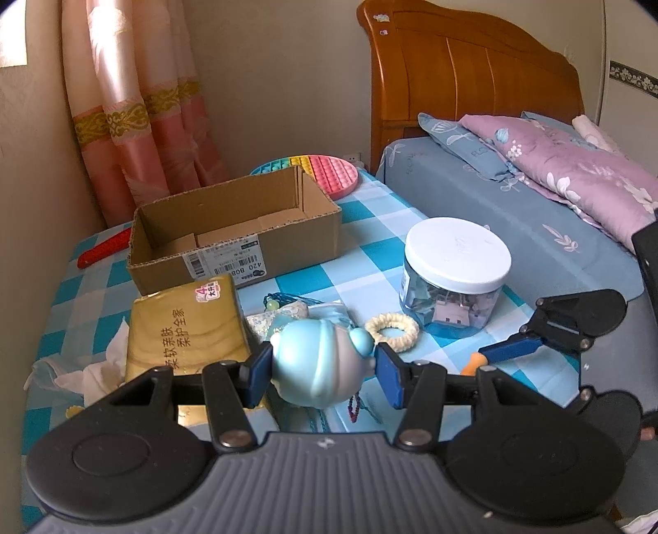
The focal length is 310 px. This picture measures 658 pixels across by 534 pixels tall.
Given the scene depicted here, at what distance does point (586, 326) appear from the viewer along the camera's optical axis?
14.5cm

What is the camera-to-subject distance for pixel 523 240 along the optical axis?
23.39 inches

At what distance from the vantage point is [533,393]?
0.070 metres

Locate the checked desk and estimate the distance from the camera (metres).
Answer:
(370,247), 0.366 metres

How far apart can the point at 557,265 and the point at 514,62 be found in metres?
1.246

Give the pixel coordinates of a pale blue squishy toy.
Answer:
(319,364)

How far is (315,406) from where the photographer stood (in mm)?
132

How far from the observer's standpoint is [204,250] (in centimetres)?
26.5

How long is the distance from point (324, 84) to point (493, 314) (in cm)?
108.5

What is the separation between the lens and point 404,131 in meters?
1.046

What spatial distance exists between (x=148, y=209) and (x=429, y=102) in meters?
1.090

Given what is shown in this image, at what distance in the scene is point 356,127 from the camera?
117.8 cm

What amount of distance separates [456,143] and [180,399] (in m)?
1.073

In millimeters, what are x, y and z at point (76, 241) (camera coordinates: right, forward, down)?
(-449, 415, -61)

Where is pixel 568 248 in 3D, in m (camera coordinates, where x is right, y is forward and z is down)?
(0.546, 0.527, -0.061)

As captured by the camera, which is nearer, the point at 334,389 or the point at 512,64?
the point at 334,389

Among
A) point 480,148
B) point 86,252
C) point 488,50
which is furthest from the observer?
point 488,50

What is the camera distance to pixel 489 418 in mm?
61

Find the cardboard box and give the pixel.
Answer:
(235, 230)

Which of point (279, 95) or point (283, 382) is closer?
point (283, 382)
